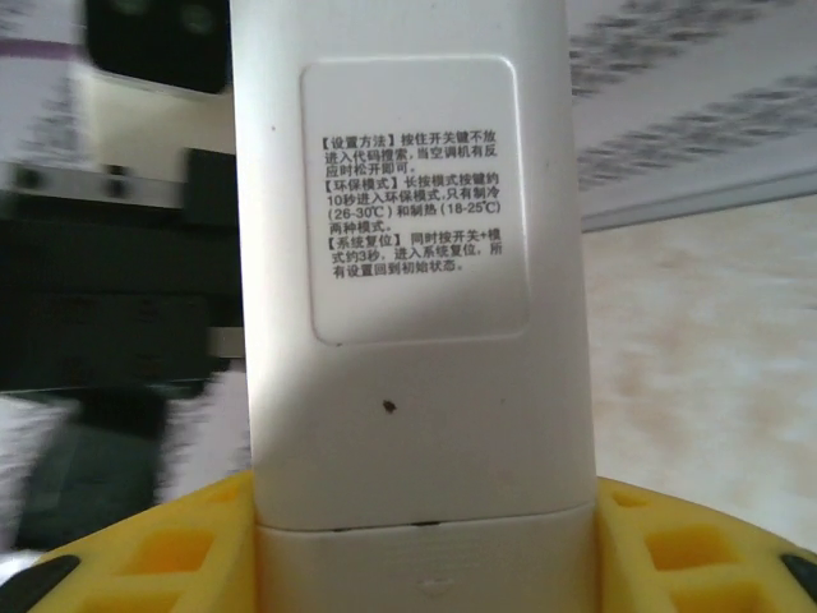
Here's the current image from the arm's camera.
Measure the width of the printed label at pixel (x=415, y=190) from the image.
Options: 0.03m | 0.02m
0.03m

